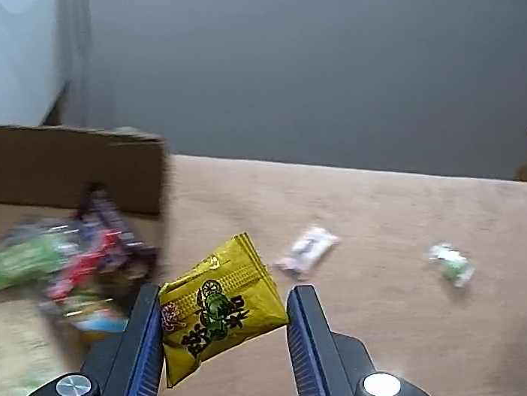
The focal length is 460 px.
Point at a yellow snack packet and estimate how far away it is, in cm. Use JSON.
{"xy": [218, 318], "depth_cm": 11.0}
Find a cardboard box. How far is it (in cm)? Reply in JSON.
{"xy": [55, 161], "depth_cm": 29.3}
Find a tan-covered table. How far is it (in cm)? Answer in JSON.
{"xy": [512, 332], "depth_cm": 25.9}
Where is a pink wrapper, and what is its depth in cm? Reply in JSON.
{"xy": [307, 249], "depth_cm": 30.3}
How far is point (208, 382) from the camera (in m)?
0.223
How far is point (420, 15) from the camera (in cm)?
71.1
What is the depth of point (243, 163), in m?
0.380
